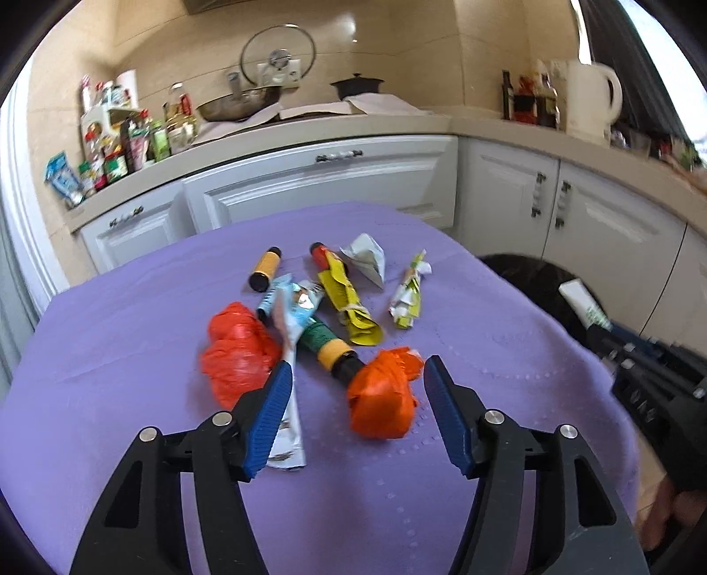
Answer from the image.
If you stretched a string from the point at column 554, row 221 straight to the point at column 427, row 258, how long would it be? Use centimetres. Tell me briefly. It's about 47.6 cm.
Who's closer to the camera, the point at column 427, row 258 or the point at column 251, row 234? Tell me briefly. The nearer one is the point at column 427, row 258.
The point at column 436, row 478 closer than 9 cm to the lens? (Y/N) N.
Say the depth of the point at column 457, row 457. Use centimetres. Tell me briefly. I'd say 6.9 cm.
